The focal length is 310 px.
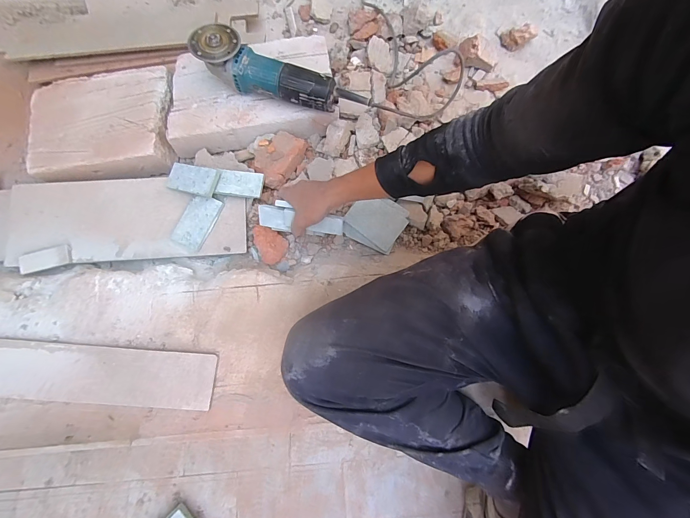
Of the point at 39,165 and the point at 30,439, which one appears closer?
the point at 30,439

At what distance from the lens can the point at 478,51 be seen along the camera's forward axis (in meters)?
0.673

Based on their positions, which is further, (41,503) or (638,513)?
(41,503)

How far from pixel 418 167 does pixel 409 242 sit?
238mm

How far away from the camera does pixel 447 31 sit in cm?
72.7

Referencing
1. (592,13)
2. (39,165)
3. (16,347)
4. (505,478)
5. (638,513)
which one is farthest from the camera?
(592,13)

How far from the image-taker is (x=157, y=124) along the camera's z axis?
59.8cm

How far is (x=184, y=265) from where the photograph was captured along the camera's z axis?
1.897 ft

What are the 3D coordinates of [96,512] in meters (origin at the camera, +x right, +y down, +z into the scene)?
(-0.459, 0.468, 0.576)

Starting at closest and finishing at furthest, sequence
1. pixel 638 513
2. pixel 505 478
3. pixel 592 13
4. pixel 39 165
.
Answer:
1. pixel 638 513
2. pixel 505 478
3. pixel 39 165
4. pixel 592 13

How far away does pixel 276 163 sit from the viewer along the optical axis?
598 mm

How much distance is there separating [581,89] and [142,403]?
2.025 ft

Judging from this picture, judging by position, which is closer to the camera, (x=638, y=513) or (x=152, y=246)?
(x=638, y=513)

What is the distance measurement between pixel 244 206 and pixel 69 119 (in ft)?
1.237

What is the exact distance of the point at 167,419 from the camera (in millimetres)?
468

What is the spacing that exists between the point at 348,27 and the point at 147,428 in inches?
35.59

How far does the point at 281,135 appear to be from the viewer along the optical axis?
60.7cm

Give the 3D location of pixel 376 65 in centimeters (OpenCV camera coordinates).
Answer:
(7.0, -43.5, 70.2)

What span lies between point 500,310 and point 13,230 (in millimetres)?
821

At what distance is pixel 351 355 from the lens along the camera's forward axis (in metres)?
0.335

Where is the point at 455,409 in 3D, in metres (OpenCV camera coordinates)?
(0.148, 0.201, 0.416)

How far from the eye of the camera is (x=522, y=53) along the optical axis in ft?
2.357

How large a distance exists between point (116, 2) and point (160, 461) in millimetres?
1006
